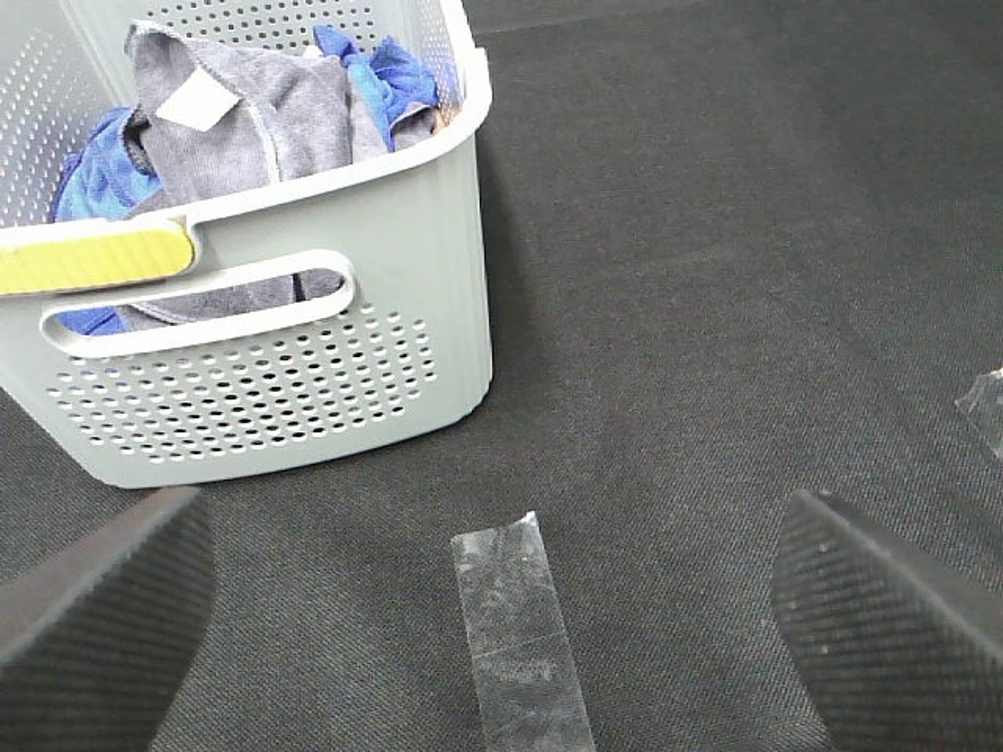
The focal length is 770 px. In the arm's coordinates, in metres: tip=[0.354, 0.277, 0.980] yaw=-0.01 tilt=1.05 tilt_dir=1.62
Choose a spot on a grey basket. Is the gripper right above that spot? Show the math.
Grey basket: at (314, 392)
Going straight down, the gripper lands: below the picture
Error right in the picture ~ -0.101 m
Error up in the picture ~ 0.161 m
Picture right, in the arm's axes = (cos(yaw), sin(yaw)) = (cos(-0.01), sin(-0.01)) = (1.000, -0.010)
Picture up, in the arm's axes = (-sin(yaw), cos(yaw)) = (0.010, 1.000)
Move = error right * picture right + error up * picture up = -0.101 * (1.000, -0.010) + 0.161 * (0.010, 1.000) = (-0.099, 0.162) m
New position = tip + move = (0.354, 0.277) + (-0.099, 0.162) = (0.255, 0.439) m
Distance to move = sqrt((-0.099)**2 + 0.162**2) = 0.190 m
Lined up (within 0.02 m)? 0.190 >= 0.02, so no
